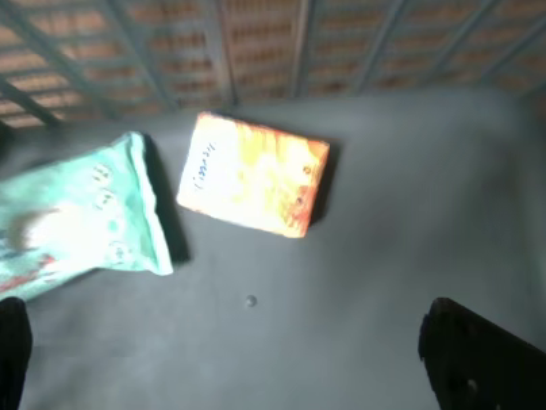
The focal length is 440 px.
Question: distance gripper fingertips→the snack bag seen at (253, 169) (cm)? Return JSON.
Answer: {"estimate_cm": 14.7}

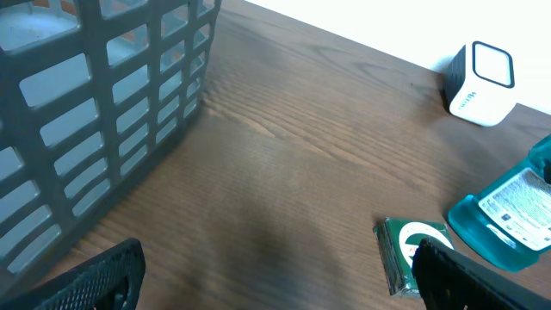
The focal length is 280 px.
Question: distance gripper fingertips→the basket seen at (104, 58) (cm)? Return JSON.
Answer: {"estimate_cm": 10.7}

